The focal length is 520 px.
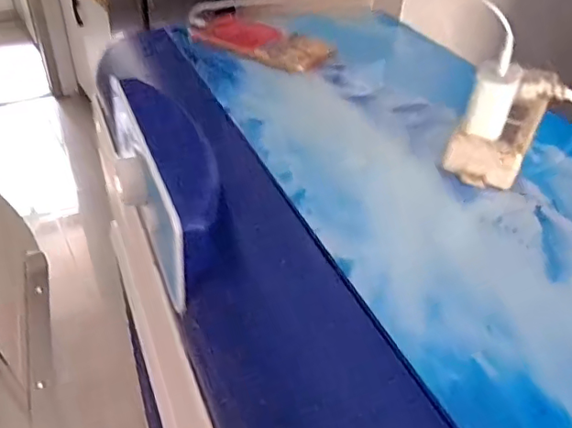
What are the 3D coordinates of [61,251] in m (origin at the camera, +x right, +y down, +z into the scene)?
(-0.932, 0.156, 2.149)

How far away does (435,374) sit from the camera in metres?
0.26

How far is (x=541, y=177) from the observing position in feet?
1.35

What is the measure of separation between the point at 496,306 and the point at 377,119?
227 millimetres

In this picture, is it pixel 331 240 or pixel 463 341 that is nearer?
pixel 463 341

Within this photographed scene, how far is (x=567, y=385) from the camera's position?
0.864ft

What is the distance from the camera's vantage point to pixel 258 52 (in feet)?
1.87

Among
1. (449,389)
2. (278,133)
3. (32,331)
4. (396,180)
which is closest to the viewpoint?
(449,389)

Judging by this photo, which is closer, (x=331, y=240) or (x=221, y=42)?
(x=331, y=240)

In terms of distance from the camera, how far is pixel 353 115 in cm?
48.1

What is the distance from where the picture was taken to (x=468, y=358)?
0.894 feet

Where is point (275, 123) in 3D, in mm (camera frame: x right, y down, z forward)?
(-9, -80, 466)

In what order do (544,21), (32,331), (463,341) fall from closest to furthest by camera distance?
(463,341) < (32,331) < (544,21)

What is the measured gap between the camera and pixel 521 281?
31.9 centimetres

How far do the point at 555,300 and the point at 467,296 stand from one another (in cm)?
5.1

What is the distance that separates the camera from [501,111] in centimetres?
39.1

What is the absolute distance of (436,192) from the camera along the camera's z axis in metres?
0.39

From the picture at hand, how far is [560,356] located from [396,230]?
125 millimetres

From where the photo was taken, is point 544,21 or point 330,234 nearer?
point 330,234

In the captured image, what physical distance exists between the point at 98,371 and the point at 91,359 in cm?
9.2

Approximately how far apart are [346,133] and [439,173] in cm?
8.9

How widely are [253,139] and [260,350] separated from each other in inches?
7.93

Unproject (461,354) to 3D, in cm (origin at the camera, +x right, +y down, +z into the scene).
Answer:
(9.2, 7.4, 27.5)
